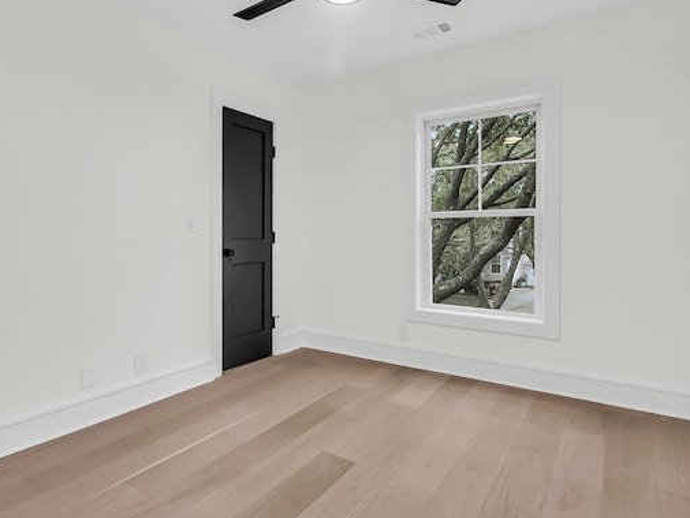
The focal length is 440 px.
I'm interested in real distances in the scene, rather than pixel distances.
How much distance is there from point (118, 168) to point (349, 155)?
7.01 feet

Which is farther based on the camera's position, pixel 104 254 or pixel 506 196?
pixel 506 196

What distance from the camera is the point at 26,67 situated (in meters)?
2.26

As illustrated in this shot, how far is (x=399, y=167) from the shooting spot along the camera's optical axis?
3911 millimetres

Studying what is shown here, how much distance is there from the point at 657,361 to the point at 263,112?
138 inches

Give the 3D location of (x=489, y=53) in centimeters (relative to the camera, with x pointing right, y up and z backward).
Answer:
(110, 157, -348)

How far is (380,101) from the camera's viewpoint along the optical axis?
4.00m

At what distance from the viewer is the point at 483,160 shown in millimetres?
3659

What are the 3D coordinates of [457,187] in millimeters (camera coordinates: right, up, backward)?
(940, 602, -3803)

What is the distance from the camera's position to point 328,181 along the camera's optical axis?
4315mm

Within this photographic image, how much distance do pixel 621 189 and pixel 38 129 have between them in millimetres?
3584

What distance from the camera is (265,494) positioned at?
1.88 m

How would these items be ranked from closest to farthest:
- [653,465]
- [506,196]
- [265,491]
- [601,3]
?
[265,491]
[653,465]
[601,3]
[506,196]

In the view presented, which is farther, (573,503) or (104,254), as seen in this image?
(104,254)

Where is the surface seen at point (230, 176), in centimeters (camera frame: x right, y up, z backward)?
(-97, 69, -360)

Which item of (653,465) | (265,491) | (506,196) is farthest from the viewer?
(506,196)

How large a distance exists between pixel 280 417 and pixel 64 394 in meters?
1.28

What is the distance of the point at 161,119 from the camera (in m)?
3.01

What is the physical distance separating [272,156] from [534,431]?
3.01 meters

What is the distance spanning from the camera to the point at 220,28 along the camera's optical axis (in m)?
3.12

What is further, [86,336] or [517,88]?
[517,88]

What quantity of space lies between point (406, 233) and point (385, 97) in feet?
4.03

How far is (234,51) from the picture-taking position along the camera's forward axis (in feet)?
11.6
